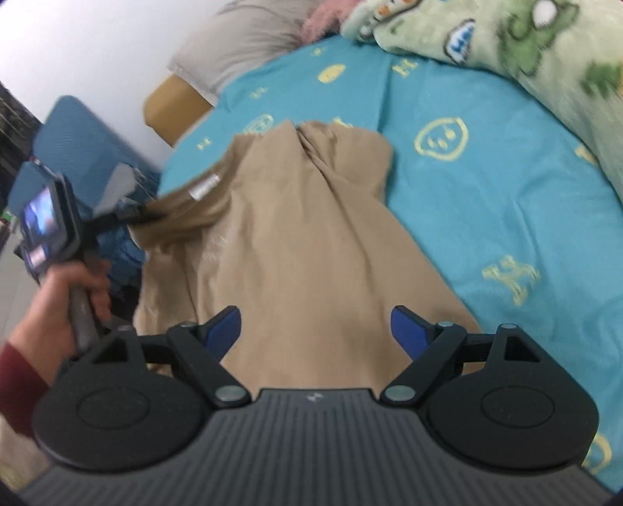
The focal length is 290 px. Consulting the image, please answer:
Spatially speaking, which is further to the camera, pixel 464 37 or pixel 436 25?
pixel 436 25

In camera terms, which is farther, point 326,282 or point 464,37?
point 464,37

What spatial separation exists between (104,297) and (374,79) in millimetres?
520

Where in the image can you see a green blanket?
[545,51]

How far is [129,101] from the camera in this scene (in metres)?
0.87

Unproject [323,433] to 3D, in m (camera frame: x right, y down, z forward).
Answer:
(0.001, 0.036, 0.045)

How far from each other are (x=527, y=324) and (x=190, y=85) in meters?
1.01

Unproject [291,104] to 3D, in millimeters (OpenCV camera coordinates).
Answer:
(-48, -271, 522)

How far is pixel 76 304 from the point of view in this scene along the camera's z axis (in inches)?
9.04

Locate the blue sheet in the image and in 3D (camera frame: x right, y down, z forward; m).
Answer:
[487, 187], at (0.174, -0.056, 0.254)

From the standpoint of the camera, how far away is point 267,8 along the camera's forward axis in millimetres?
647

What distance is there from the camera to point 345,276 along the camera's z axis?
0.25 meters

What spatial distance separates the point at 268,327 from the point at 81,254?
0.775 ft

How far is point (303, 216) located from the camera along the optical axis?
301mm

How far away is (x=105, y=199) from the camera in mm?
907

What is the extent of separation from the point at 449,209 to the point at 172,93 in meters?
0.95

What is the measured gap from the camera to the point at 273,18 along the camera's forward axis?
2.175 ft

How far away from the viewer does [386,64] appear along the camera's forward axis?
1.445 feet

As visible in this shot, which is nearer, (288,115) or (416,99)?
(416,99)

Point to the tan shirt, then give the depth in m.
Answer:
(304, 241), 0.287 m
